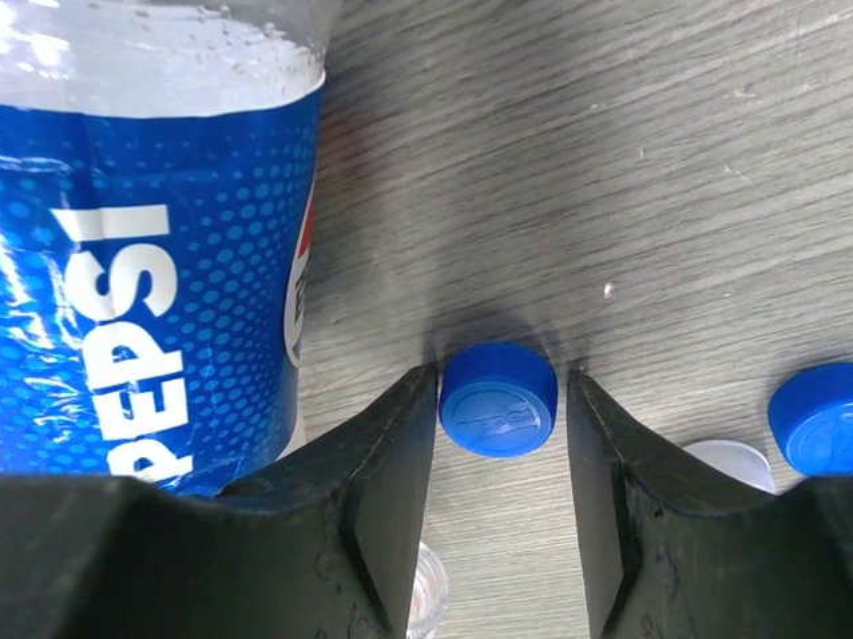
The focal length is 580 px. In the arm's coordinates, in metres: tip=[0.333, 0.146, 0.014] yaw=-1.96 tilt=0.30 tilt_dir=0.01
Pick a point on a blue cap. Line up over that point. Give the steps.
Blue cap: pixel (499, 401)
Spot straight below the gripper: (498, 385)
Offset right in the picture ≈ 0.002 m
Offset up in the picture ≈ 0.003 m
Picture right, in the arm's axes = (cos(yaw), sin(yaw)) = (cos(-1.96), sin(-1.96)) = (-0.379, -0.925)
Picture up, in the arm's axes = (-sin(yaw), cos(yaw)) = (0.925, -0.379)
Move = offset right × picture right + offset up × picture up = 0.002 × (-0.379, -0.925) + 0.003 × (0.925, -0.379) = (0.002, -0.003) m
New position = tip + move = (0.333, 0.146) + (0.002, -0.003) = (0.335, 0.143) m
Distance to move = √(0.002² + (-0.003)²) = 0.004 m
Lined up already (within 0.02 m)? 0.004 < 0.02, so yes
